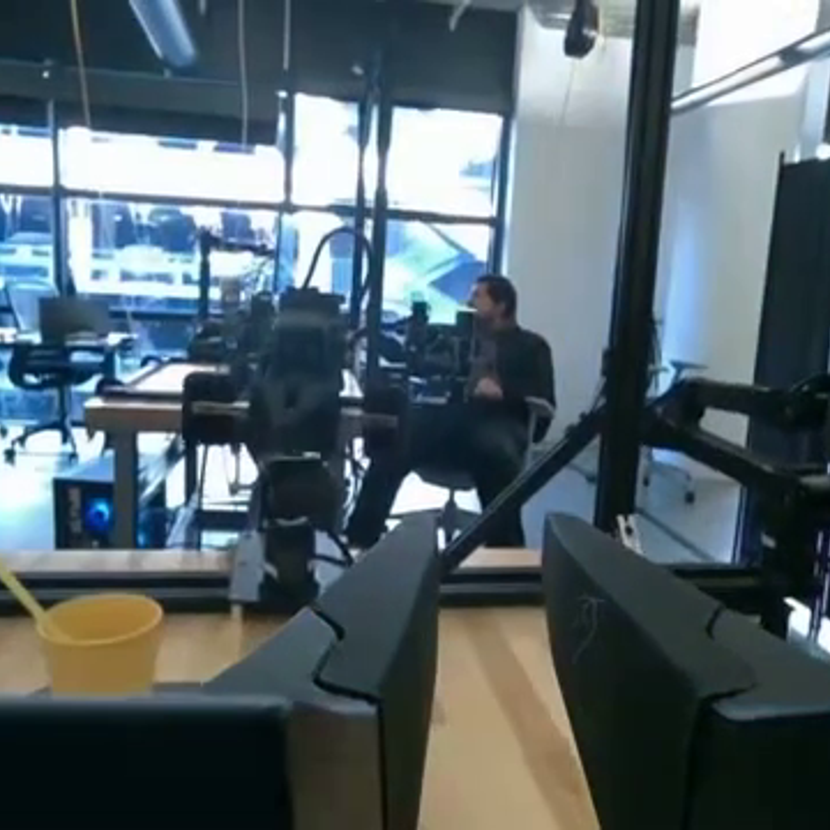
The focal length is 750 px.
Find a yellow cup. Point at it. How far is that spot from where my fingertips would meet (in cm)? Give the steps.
Where the fingertips would meet: pixel (496, 552), depth ~ 11.0 cm
Yellow cup: pixel (102, 649), depth ~ 49.7 cm
Ahead = object depth - fingertip depth = 49.7 - 11.0 = 38.7 cm
Right of the fingertips ~ -22.7 cm
Down from the fingertips ~ 13.3 cm
Total distance = sqrt(ahead**2 + right**2 + down**2) = sqrt(38.7**2 + (-22.7)**2 + 13.3**2) = 46.8 cm
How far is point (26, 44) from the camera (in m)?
4.039
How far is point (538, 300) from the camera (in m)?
4.444
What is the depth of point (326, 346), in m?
0.654
